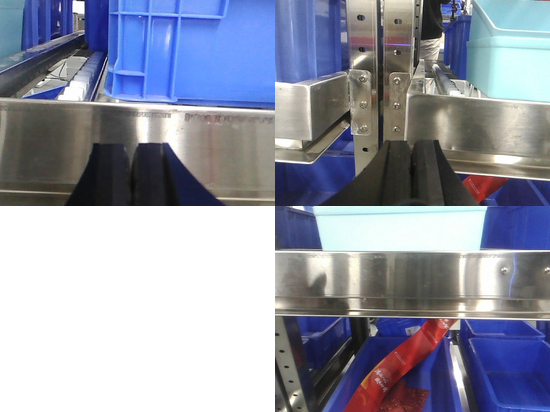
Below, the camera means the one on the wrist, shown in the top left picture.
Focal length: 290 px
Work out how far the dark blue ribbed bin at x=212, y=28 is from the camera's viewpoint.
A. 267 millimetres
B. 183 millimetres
A
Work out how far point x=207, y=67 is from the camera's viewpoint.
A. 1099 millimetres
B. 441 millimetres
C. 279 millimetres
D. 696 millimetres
C
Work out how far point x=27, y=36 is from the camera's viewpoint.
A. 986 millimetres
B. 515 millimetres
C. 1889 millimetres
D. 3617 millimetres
B
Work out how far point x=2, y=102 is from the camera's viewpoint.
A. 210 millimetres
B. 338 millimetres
A
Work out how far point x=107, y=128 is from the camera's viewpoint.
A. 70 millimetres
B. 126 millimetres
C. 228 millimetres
C
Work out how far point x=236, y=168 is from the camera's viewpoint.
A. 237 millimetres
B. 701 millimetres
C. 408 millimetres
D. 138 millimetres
A
